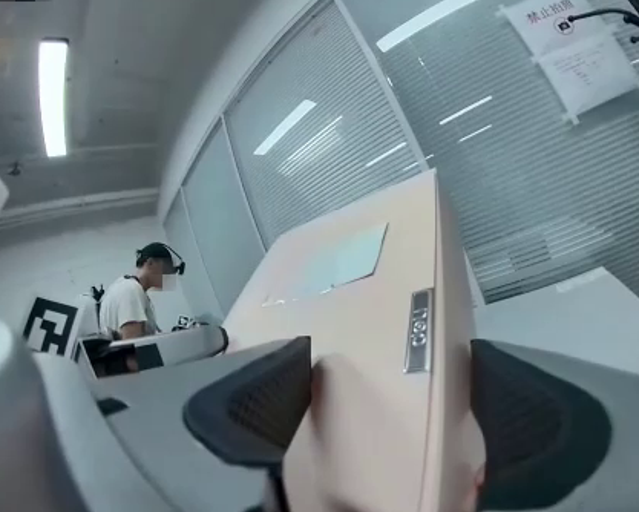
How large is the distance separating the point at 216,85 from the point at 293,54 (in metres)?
0.881

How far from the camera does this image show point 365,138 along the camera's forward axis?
850 millimetres

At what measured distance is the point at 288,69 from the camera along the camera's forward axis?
103.1 centimetres

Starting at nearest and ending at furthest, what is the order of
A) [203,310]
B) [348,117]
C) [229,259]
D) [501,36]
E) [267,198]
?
[501,36]
[348,117]
[267,198]
[229,259]
[203,310]

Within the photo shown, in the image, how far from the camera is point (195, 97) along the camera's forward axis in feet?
5.915

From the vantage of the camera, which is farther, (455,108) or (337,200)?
(337,200)

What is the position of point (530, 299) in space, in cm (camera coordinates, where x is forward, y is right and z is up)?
(52.7, 64.4, -16.3)

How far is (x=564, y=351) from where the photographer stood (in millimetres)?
296

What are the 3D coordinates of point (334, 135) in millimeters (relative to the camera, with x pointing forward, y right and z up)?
(943, 48, 528)

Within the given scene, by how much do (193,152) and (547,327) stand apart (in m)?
2.521

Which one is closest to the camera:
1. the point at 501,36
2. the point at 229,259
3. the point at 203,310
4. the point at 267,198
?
the point at 501,36

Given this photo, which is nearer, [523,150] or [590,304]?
[590,304]

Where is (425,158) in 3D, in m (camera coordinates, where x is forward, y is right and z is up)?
(0.702, 0.360, 0.343)

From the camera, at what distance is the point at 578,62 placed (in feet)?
0.825

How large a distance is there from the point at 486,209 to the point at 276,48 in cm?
139.9

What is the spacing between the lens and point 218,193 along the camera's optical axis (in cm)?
175.9

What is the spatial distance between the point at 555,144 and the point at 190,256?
9.888 feet

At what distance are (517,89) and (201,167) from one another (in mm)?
2201

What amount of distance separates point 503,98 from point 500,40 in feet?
0.726

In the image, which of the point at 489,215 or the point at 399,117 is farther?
the point at 399,117

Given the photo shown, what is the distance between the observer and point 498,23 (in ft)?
1.241

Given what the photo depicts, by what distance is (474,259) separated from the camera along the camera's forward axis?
2.283 ft

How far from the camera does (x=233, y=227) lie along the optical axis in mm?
1698
